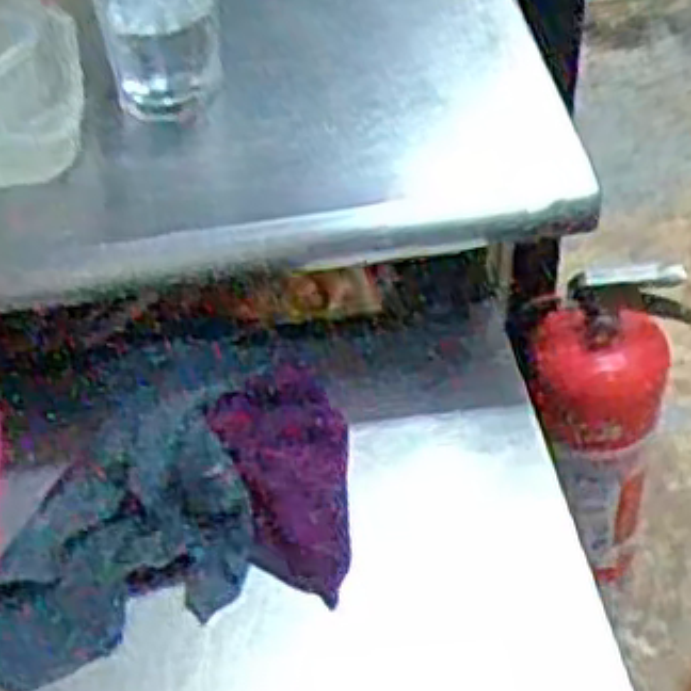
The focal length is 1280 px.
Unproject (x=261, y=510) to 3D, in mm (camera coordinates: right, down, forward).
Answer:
(-45, 88, 676)

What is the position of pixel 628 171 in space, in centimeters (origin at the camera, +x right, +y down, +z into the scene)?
(42.1, -25.8, 196.3)

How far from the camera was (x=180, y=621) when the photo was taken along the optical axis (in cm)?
64.8

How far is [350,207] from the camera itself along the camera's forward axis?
0.71 m

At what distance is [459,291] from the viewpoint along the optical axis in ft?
2.79

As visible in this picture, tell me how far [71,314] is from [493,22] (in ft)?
1.11

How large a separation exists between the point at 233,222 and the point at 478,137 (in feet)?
0.55

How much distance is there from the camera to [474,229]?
72.3 centimetres

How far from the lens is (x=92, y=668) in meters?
0.63

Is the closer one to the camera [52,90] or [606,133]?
[52,90]

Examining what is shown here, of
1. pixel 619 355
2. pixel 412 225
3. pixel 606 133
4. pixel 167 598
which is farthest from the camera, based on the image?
pixel 606 133

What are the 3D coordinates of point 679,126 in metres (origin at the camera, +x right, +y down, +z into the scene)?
(0.515, -0.337, 2.041)

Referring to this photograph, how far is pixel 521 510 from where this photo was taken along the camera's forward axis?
706mm

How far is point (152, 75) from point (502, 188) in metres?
0.21

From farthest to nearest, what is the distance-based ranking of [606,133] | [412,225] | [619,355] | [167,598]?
[606,133] > [619,355] > [412,225] > [167,598]

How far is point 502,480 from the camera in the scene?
28.47 inches

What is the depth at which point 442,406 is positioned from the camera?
763 millimetres

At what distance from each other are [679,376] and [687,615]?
1.109 feet

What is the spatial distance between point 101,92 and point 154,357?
0.16 metres

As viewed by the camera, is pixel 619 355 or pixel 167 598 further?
pixel 619 355

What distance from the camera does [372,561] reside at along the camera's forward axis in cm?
67.9

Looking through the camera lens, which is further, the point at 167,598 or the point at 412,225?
the point at 412,225

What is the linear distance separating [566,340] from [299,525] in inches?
25.94
